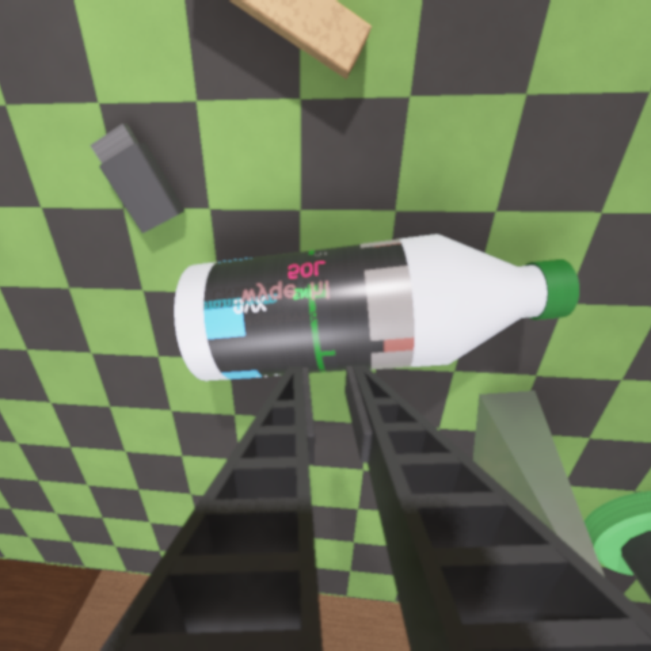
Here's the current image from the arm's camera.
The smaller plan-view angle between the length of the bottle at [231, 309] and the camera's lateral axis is 7°.
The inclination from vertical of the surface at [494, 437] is 1°.
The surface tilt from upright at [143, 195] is 90°.
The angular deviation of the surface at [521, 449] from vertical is 0°.
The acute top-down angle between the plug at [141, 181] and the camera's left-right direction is 67°.
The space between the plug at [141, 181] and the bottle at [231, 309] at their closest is 3.0 cm.
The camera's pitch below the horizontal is 61°.
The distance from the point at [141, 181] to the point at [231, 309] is 9.4 cm.
